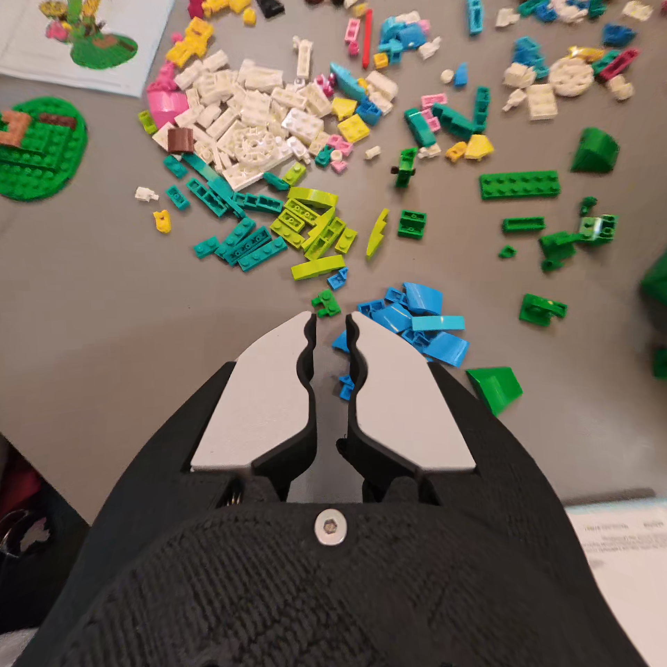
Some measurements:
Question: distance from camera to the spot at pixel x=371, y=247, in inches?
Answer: ~7 in.

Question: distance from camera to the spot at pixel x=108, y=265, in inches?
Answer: ~7 in.

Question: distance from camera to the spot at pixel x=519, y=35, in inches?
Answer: ~8 in.

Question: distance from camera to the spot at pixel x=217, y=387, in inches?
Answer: ~3 in.

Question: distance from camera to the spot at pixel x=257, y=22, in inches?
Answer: ~8 in.

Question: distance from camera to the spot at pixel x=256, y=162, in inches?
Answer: ~7 in.

